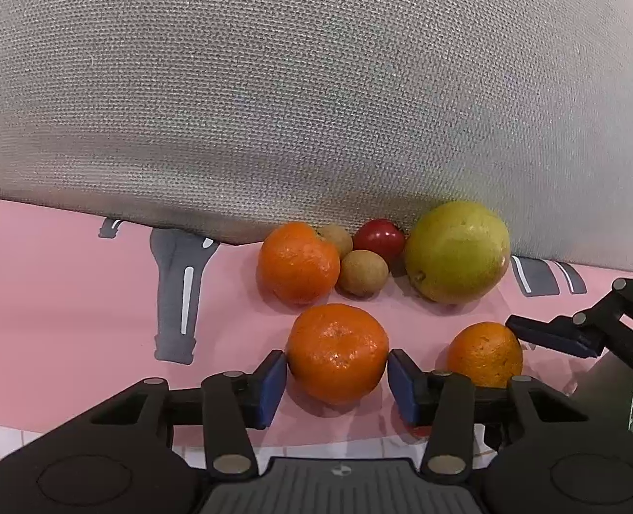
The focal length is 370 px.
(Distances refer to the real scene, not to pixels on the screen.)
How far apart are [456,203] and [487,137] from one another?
1.85 inches

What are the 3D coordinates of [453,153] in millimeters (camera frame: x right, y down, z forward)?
(81, -63, 201)

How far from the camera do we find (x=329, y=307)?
0.150 meters

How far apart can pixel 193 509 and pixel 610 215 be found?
36.0cm

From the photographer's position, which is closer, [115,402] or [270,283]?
[115,402]

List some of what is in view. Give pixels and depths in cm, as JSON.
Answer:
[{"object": "grey cushion", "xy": [338, 93], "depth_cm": 17.3}, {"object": "pink cloth", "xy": [45, 316], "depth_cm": 14.3}, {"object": "large yellow-green fruit", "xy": [455, 251], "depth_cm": 19.3}, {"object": "mandarin", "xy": [337, 353], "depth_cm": 13.3}]

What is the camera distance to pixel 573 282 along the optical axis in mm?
257

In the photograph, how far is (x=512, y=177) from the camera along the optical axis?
0.710ft

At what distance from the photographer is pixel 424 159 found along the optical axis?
0.663 feet

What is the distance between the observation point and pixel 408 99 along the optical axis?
0.179 meters

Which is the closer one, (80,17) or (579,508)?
(579,508)

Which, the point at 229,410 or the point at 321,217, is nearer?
the point at 229,410

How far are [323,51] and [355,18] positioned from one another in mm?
23

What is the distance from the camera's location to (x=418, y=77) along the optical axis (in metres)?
0.171

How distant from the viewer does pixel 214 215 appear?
209 millimetres

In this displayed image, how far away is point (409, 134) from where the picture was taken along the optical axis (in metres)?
0.192

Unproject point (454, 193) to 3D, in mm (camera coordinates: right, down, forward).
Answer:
(88, -41, 220)

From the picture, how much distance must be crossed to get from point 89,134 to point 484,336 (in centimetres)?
23.8
